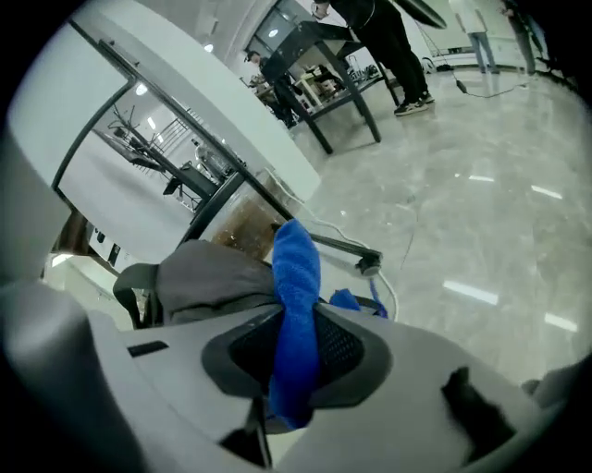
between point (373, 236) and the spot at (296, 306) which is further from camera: Point (373, 236)
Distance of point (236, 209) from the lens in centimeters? 64.0 cm
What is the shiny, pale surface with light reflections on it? It is a polished tiled floor.
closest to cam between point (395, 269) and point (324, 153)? Point (395, 269)
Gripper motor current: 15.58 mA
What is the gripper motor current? 15.58 mA
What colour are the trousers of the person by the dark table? Black
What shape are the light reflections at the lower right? Long thin strips
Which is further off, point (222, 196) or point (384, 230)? Point (384, 230)
